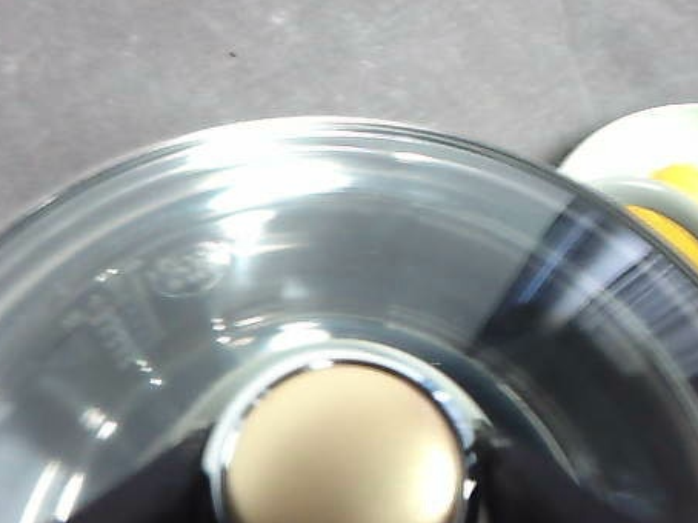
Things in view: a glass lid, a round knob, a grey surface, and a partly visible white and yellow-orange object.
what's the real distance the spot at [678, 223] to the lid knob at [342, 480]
182 millimeters
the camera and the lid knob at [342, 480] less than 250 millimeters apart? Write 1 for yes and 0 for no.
1
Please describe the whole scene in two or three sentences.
A clear, reflective lid with a metallic rim fills most of the view, and its round, tan-topped knob is at the bottom. Behind it lies a plain grey surface, with part of a white and yellow-orange object visible at the right edge. Bright reflections of light appear across the glass.
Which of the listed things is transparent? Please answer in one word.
Lid
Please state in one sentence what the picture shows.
The picture shows a close view of a shiny, transparent glass lid with a round, beige-topped knob, resting above a grey surface.
